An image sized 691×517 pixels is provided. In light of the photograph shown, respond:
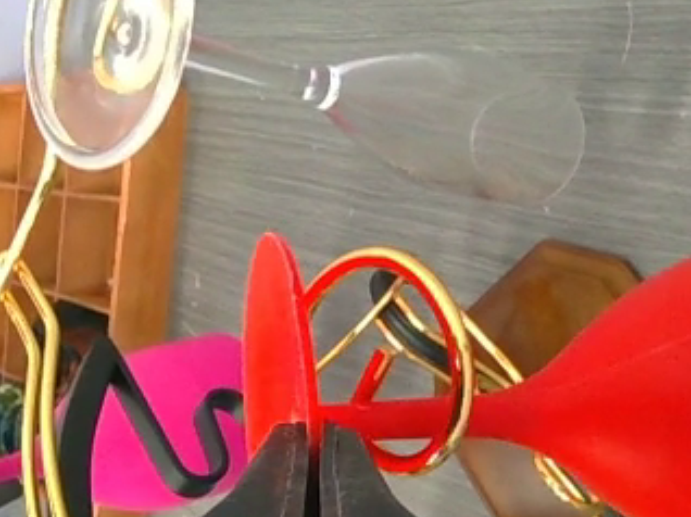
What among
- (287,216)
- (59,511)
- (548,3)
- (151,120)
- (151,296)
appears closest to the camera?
(151,120)

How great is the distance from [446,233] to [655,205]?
0.397 feet

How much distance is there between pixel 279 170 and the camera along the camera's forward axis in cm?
58.8

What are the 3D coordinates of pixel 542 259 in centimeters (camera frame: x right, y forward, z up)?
(10.0, 43.8, -0.1)

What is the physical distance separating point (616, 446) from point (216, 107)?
0.52 m

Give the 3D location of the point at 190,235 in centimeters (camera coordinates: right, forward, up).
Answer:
(-11.8, 65.3, 1.7)

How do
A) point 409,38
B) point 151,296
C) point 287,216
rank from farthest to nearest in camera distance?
point 151,296
point 287,216
point 409,38

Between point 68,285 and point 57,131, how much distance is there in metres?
0.50

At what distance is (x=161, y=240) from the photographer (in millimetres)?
659

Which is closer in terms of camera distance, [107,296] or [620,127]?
[620,127]

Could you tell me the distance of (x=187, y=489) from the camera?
26.6 cm

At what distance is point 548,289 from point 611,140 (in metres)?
0.08

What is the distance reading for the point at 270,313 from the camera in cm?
17.2

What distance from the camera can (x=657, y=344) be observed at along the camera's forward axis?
167mm

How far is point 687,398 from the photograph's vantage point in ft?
0.53

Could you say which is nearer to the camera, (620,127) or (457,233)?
(620,127)

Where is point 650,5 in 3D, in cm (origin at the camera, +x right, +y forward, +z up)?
(14.5, 41.9, 11.9)

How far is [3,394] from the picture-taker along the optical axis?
73.1cm

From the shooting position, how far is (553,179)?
432mm

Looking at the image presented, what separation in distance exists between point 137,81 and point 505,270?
29.0 cm

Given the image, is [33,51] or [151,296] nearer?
[33,51]

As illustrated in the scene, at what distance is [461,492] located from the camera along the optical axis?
1.553ft
